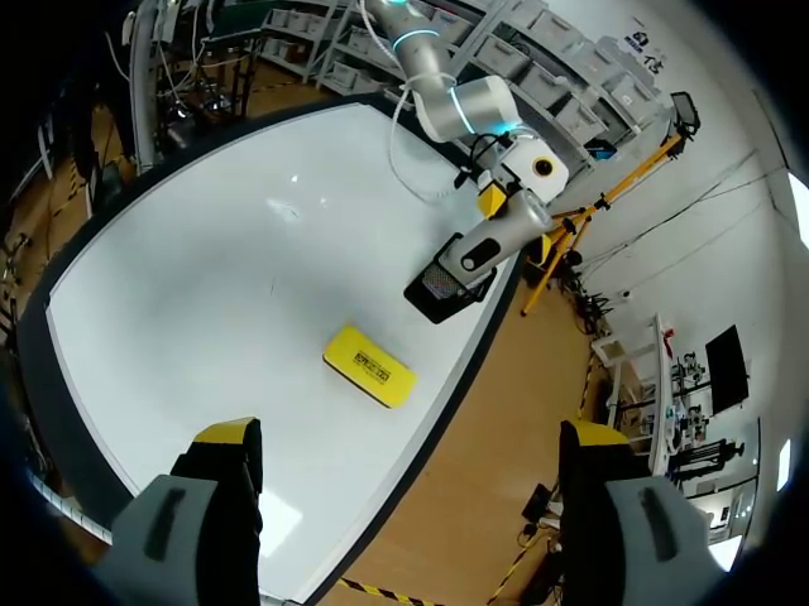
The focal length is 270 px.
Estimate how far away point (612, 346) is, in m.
2.27
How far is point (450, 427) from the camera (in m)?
1.17
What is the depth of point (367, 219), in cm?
41.4
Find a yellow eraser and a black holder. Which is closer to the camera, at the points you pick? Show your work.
Yellow eraser: at (352, 354), depth ≈ 29.5 cm
Black holder: at (439, 308), depth ≈ 37.3 cm
Comparison: 29.5 < 37.3
Closer: yellow eraser
